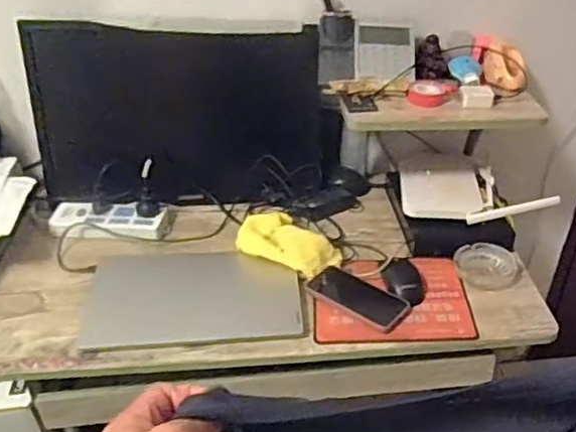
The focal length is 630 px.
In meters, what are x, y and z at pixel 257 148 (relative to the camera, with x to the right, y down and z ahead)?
(-0.049, -0.121, 1.170)

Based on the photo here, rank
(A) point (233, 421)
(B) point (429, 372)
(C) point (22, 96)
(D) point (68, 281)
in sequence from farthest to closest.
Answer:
(C) point (22, 96)
(D) point (68, 281)
(B) point (429, 372)
(A) point (233, 421)

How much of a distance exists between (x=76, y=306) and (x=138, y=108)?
0.365 m

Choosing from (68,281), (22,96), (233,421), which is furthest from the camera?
(22,96)

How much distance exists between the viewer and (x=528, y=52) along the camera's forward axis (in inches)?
49.12

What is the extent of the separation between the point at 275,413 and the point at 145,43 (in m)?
0.879

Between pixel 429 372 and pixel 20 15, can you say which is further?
pixel 20 15

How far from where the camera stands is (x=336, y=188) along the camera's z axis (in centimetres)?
123.5

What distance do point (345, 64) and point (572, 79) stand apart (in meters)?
0.493

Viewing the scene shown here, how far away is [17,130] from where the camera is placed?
1.202m

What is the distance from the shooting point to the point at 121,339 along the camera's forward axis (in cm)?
100.5

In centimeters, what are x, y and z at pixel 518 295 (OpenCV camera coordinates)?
(37.9, 13.1, 98.8)

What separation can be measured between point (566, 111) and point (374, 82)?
46.6 cm

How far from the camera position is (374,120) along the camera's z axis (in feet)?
3.395

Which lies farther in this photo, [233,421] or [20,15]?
[20,15]

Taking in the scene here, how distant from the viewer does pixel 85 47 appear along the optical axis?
3.631 feet

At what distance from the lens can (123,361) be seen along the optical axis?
880 millimetres

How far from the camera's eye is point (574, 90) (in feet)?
4.068

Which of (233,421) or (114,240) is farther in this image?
(114,240)

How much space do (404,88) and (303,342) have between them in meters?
0.470

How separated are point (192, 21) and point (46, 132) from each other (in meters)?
0.308

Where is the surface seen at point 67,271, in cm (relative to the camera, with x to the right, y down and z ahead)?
(-33.5, 8.8, 104.2)

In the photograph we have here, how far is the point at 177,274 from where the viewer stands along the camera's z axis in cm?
105.8
